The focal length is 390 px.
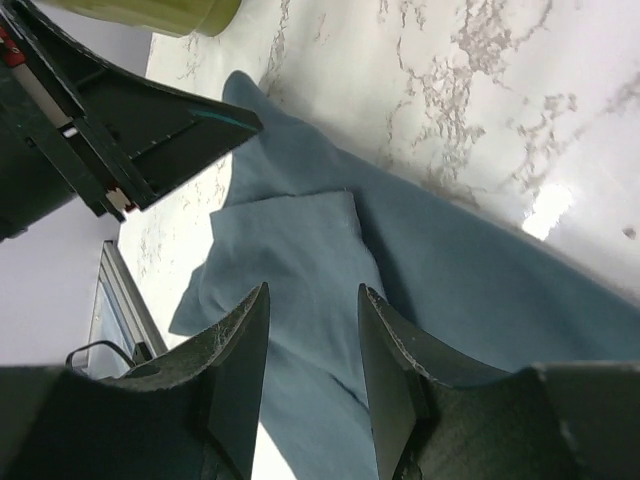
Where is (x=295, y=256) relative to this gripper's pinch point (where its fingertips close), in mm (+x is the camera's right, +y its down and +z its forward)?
(-13, -11, 109)

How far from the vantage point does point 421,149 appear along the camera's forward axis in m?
0.205

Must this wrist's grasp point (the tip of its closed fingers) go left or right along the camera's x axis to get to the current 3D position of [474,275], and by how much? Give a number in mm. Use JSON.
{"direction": "right", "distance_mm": 70}

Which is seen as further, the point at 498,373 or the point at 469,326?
the point at 469,326

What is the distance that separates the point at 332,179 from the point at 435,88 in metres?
0.070

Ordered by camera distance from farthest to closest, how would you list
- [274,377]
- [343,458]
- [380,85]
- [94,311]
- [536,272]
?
[94,311], [274,377], [343,458], [380,85], [536,272]

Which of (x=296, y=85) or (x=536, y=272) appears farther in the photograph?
(x=296, y=85)

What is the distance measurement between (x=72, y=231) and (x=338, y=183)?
56.1cm

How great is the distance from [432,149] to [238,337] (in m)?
0.150

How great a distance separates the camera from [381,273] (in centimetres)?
19.5

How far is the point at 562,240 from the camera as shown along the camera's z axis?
15.9cm

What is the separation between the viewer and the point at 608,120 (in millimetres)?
146

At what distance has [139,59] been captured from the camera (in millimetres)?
517

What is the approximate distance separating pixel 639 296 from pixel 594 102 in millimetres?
75

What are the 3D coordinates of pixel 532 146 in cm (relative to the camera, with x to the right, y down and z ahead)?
(9.2, -4.0, 16.6)

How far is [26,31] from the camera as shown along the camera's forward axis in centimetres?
16.2

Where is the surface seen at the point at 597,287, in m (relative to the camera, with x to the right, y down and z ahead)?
(0.105, 0.017, 0.145)

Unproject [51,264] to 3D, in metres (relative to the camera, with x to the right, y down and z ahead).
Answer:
(-0.426, 0.038, 0.618)

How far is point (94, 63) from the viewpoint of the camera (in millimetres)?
180

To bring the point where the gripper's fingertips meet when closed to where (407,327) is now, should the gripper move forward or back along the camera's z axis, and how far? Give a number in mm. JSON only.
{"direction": "back", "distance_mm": 47}

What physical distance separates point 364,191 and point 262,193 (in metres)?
0.103

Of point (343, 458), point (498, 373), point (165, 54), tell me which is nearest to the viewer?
point (498, 373)

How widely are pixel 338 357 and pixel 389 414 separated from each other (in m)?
0.132

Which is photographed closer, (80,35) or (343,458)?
(343,458)

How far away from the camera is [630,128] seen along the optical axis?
0.142 m

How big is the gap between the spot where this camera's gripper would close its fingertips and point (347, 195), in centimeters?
6.6

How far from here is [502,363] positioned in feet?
0.529
